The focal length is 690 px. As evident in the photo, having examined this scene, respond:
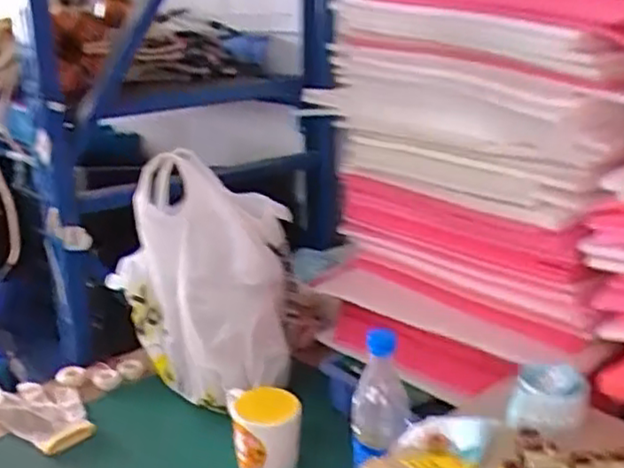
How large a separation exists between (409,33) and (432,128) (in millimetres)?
134

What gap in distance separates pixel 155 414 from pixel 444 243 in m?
0.496

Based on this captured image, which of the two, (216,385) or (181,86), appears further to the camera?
(181,86)

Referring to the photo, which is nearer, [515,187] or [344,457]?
[515,187]

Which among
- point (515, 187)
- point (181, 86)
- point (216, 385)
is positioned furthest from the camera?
point (181, 86)

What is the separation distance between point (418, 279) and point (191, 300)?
33.2cm

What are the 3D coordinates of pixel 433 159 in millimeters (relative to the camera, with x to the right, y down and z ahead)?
(164, -101, 940)

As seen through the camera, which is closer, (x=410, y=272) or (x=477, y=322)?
(x=477, y=322)

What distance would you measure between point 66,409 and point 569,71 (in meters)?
0.814

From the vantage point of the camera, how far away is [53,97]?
1034 millimetres

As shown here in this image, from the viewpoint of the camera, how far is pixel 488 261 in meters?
0.914

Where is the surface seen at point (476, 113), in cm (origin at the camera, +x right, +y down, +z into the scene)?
(19.9, -14.7, 84.9)

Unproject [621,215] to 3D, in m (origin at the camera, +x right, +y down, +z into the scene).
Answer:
(0.299, -0.018, 0.683)

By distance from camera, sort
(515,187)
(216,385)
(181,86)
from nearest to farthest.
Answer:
(515,187) → (216,385) → (181,86)

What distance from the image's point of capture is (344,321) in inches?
43.02

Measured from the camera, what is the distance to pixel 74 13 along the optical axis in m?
1.202

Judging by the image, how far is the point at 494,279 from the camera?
91.8 cm

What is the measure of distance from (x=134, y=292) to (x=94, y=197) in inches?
8.33

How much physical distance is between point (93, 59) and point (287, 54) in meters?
0.430

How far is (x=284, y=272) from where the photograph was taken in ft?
3.482

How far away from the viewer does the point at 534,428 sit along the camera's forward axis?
0.687m

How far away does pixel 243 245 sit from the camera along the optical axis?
3.209 ft

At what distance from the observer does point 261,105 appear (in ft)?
4.999
